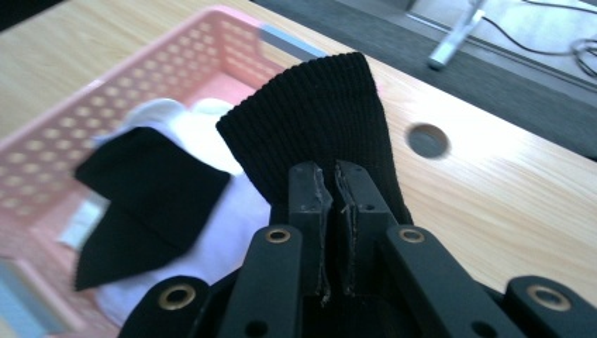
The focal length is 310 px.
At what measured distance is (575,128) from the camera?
1134 millimetres

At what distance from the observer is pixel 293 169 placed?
0.317 feet

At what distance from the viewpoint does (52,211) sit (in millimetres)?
288

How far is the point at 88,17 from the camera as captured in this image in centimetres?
43.6

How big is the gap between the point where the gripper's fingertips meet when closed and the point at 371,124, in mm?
29

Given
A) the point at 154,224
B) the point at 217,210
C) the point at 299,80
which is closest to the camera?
the point at 299,80

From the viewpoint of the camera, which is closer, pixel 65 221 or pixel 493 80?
pixel 65 221

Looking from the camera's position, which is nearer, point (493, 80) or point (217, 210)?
point (217, 210)

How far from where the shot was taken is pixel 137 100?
12.03 inches

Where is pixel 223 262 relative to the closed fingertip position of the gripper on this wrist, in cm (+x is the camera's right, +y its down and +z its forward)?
(-7.2, 7.3, 14.8)

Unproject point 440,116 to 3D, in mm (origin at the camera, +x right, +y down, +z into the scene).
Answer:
(168, -62, 361)

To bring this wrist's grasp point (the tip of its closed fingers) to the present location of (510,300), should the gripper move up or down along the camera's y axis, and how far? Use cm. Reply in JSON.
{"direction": "down", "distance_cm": 1.7}

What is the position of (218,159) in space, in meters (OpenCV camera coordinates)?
(-0.082, -0.009, 0.319)

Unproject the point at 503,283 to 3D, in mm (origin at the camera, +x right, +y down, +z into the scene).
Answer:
(181, 102, 268)

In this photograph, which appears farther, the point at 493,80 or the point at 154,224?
the point at 493,80

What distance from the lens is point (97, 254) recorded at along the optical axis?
246mm

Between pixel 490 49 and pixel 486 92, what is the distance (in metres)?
0.266

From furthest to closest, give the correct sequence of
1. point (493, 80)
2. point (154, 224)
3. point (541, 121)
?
point (493, 80), point (541, 121), point (154, 224)

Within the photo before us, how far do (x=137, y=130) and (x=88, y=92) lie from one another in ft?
0.176

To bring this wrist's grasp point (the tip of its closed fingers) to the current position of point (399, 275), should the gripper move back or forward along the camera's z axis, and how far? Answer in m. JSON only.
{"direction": "back", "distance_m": 0.052}

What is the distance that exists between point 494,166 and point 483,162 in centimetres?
1.2

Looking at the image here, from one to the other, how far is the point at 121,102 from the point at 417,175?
304 mm

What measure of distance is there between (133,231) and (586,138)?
4.855ft

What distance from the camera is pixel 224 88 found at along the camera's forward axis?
1.225ft

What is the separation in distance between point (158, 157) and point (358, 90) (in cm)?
24.2

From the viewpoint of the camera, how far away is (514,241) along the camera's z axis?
0.288 meters

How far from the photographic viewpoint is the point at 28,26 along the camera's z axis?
0.422 m
